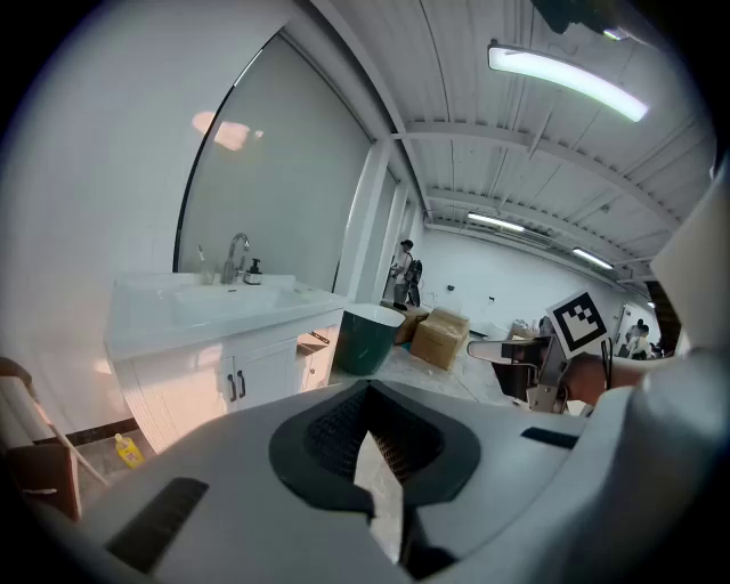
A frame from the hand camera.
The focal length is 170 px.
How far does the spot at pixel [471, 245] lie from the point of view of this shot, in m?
around 4.3 m
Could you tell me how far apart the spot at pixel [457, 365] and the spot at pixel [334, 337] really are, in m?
around 2.1 m
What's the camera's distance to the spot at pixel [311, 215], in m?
around 1.4 m
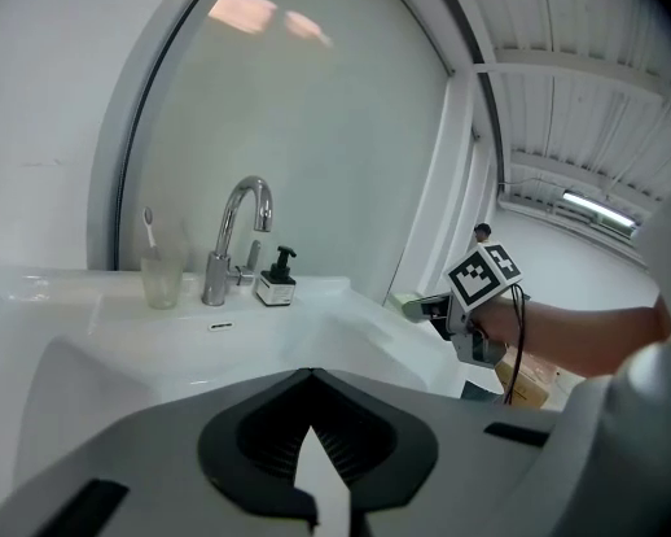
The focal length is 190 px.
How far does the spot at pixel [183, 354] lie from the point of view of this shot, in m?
around 0.3 m
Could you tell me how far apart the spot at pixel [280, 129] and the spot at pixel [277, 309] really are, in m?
around 0.5 m
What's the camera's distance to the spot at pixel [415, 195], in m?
around 1.3 m
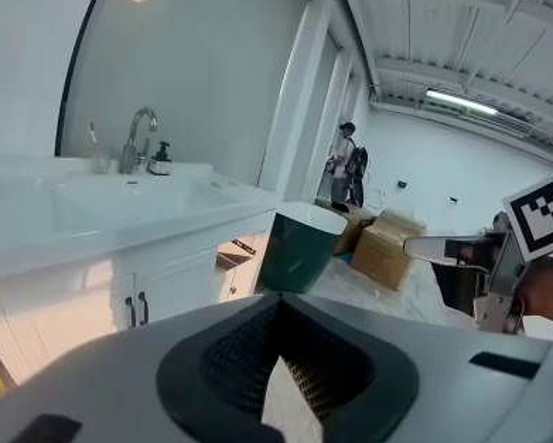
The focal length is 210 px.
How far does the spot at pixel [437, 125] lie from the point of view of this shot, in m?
around 3.7 m
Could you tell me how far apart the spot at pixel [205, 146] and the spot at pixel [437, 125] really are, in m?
around 4.9 m
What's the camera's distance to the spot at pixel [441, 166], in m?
around 3.8 m
